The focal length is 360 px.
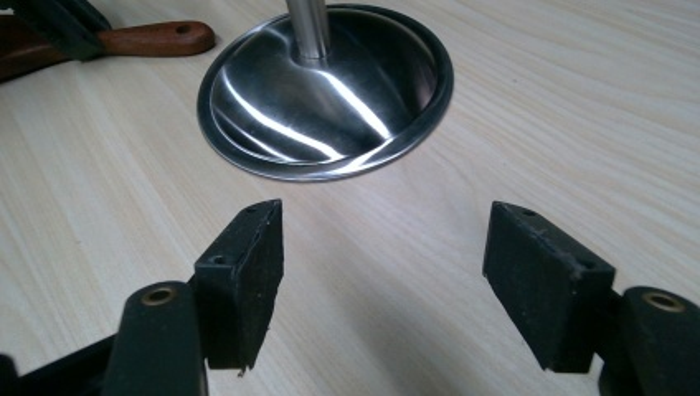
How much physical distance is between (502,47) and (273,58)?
0.444ft

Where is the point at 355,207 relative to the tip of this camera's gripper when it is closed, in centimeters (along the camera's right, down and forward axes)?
(-0.6, -0.2, 5.1)

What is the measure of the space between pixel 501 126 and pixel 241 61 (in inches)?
6.07

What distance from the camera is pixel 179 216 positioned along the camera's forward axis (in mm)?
171

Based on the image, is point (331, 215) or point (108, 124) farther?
point (108, 124)

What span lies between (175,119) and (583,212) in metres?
0.213

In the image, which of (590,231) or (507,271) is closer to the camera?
(507,271)

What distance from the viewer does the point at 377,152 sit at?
0.575ft

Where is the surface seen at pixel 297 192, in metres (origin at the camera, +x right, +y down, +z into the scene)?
(-0.024, -0.003, 0.171)

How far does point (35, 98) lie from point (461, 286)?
282mm

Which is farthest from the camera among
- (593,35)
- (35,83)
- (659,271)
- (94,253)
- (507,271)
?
(35,83)

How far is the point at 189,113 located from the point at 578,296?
208mm

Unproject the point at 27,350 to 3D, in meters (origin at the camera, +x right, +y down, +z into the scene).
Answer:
(-0.130, 0.062, 0.145)

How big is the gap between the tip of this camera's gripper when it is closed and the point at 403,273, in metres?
0.043

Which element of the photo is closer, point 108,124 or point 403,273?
point 403,273

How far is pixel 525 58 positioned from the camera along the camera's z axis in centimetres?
20.2

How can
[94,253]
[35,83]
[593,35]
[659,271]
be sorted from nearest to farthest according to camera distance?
[659,271] < [94,253] < [593,35] < [35,83]

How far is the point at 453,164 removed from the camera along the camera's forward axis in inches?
6.69

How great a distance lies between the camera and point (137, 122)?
209 millimetres

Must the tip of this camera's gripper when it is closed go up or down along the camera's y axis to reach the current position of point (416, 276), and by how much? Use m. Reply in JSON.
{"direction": "down", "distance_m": 0.025}

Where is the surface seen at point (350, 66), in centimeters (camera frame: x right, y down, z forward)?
(0.1, -7.3, 19.9)

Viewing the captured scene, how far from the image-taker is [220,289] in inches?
2.59

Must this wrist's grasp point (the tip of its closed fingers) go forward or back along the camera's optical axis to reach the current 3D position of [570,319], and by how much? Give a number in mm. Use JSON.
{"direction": "back", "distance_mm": 45}

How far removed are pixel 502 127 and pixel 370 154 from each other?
67 millimetres

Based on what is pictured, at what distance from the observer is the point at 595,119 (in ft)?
0.574

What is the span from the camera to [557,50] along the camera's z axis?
0.668 feet

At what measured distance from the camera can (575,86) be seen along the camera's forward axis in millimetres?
188
